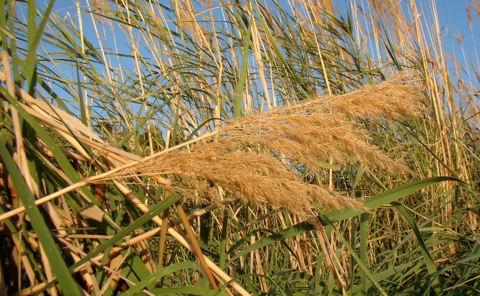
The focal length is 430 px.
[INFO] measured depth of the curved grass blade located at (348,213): 58.5cm
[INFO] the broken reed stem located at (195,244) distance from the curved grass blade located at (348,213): 21.3cm
